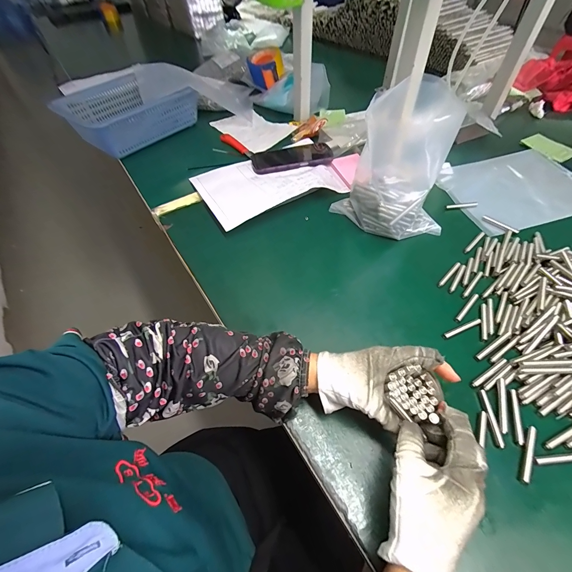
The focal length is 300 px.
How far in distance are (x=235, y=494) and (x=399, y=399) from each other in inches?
12.66

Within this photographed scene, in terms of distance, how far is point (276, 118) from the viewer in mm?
838

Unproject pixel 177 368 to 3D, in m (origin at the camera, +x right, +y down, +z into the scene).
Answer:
(-0.109, 0.083, 0.300)

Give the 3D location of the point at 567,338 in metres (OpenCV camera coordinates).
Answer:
(0.342, 0.063, 0.363)

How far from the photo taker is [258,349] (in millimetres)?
320

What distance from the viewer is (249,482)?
0.49 m

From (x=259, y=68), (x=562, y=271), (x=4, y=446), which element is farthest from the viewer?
(x=259, y=68)

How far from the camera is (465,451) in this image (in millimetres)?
247

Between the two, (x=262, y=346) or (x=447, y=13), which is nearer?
(x=262, y=346)

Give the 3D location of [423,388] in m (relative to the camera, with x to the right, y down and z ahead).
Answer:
(0.135, 0.101, 0.296)

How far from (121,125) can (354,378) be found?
73.9cm

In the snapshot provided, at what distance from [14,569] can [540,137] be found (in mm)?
1008

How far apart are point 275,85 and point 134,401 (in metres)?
0.84

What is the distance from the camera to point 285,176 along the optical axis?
619 millimetres

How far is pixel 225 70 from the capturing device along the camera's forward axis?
1017mm

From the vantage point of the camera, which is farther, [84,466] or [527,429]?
[527,429]

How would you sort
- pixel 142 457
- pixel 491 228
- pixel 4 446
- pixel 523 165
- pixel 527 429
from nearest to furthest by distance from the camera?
pixel 4 446 → pixel 142 457 → pixel 527 429 → pixel 491 228 → pixel 523 165

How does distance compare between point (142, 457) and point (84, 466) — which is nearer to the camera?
point (84, 466)

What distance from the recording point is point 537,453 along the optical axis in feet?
1.00

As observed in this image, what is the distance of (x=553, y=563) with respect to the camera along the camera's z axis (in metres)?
0.26

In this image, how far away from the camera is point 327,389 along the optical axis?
0.995 feet

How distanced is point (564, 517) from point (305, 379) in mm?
268

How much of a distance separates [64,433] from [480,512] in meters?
0.31
